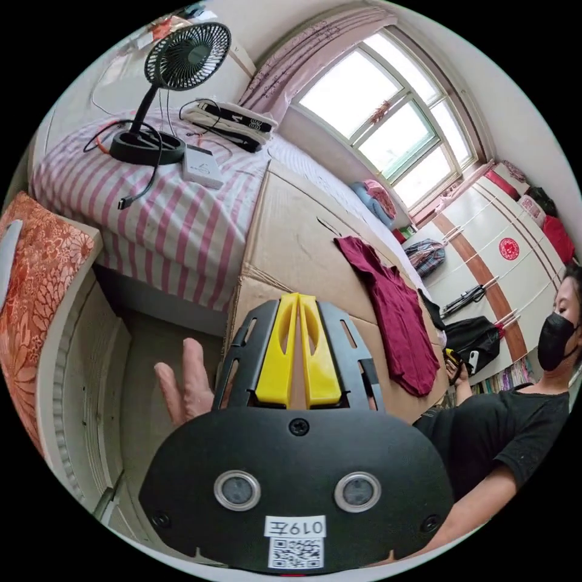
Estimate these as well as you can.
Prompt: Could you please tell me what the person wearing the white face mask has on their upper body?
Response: The mask is black; they wear a black short-sleeved top.

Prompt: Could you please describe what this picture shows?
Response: A fisheye view of a bedroom shows a black and yellow gripper in front of a bed with a fan, a sheet of cardboard and a maroon garment on it, while a person in a black mask stands at the right.

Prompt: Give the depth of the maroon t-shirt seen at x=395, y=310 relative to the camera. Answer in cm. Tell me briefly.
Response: Around 63.7 centimetres.

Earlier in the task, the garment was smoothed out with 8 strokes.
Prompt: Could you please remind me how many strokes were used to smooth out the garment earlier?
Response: The garment was smoothed out with 8 strokes.

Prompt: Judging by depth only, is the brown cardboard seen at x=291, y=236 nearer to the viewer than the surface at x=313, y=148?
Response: Yes

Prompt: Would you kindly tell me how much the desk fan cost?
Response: I'm sorry, but the fan's price can't be told from the photo.

